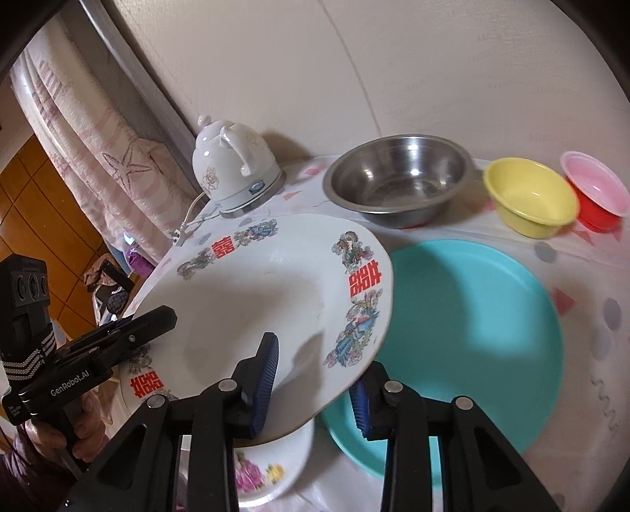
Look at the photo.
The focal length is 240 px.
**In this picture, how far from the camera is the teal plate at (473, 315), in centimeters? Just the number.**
15.6

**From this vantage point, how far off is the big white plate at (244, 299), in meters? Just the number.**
0.186

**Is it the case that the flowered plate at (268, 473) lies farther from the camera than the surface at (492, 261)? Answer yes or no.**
no

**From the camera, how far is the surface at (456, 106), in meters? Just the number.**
0.237

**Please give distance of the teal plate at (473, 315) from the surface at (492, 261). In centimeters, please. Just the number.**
5.7

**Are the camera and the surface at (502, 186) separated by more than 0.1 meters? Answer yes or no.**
yes

